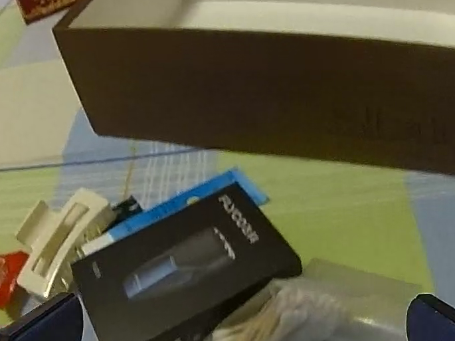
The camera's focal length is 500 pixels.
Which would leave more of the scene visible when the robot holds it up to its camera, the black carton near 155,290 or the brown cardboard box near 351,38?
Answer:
the black carton
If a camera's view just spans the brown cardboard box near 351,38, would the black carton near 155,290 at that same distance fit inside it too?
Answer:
yes
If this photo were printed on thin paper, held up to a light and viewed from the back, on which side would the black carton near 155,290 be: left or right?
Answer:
right
